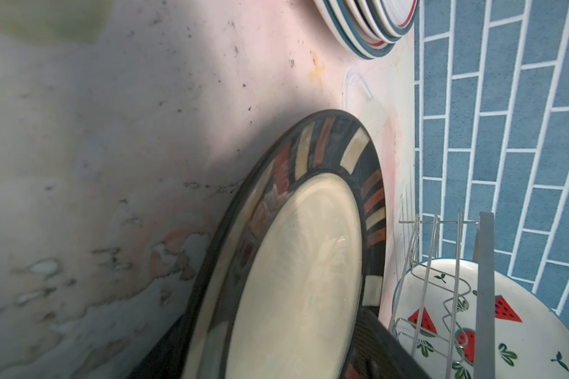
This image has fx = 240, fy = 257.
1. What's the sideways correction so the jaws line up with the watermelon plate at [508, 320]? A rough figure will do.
right 12 inches
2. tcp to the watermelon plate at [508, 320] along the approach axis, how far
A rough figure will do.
approx. 6 inches
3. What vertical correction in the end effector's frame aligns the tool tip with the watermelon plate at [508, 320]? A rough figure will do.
down 8 inches
